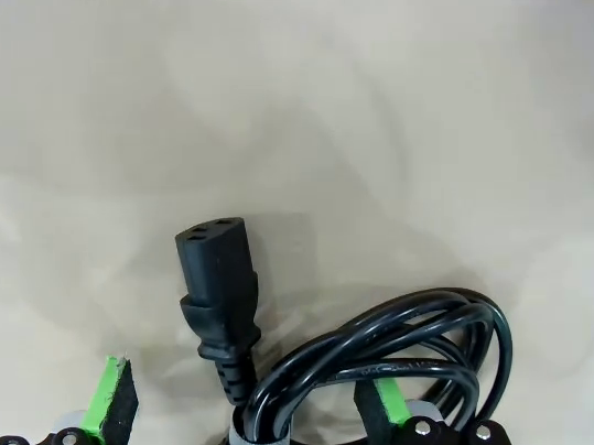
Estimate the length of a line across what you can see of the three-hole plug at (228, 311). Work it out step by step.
Physical size ≈ 2.3 cm
Endpoints: (184, 315), (256, 309)
Size in the image = sqrt((256 - 184)^2 + (315 - 309)^2) = 72 px
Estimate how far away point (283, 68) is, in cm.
11.1
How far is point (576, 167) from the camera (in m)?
0.12
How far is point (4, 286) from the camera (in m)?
0.14
